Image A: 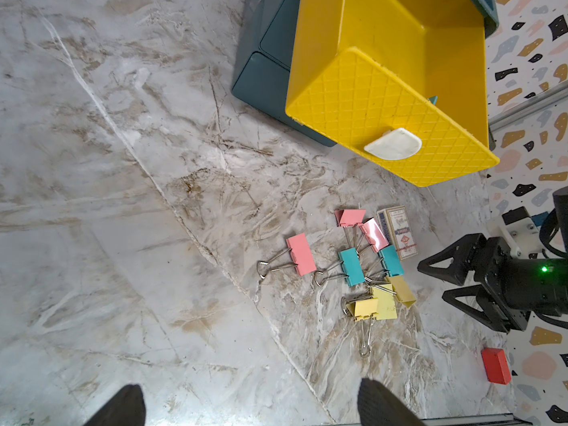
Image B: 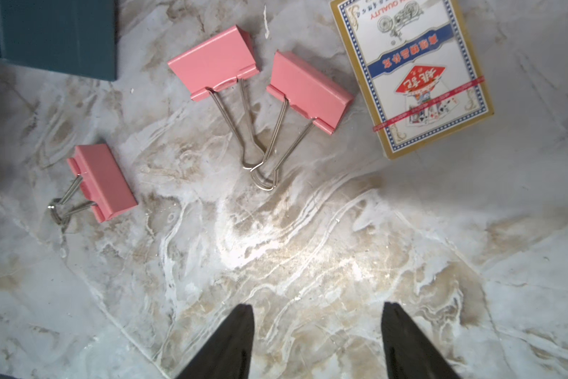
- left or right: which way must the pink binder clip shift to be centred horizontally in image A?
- left
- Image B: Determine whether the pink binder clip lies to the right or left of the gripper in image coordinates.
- left
